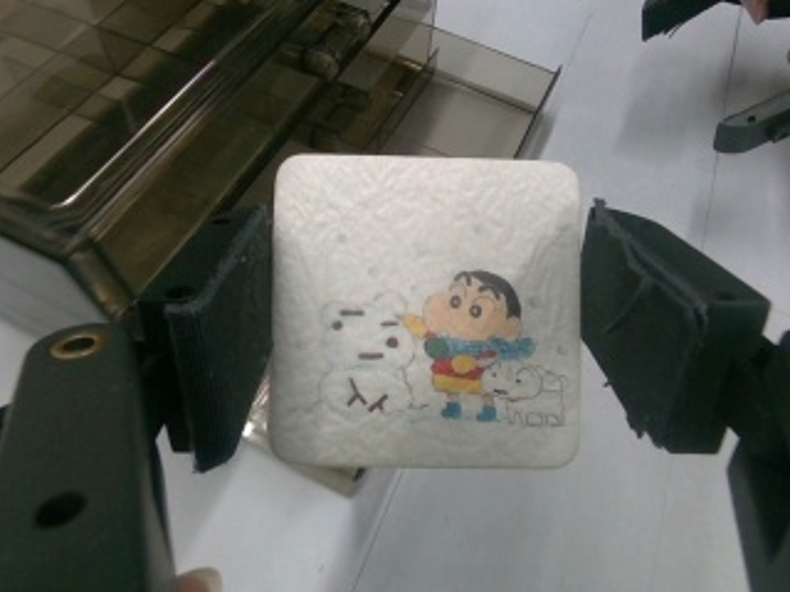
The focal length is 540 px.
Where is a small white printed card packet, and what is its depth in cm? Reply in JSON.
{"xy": [423, 363], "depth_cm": 9.0}
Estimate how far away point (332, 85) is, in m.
0.195
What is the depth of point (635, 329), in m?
0.082
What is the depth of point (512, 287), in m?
0.091
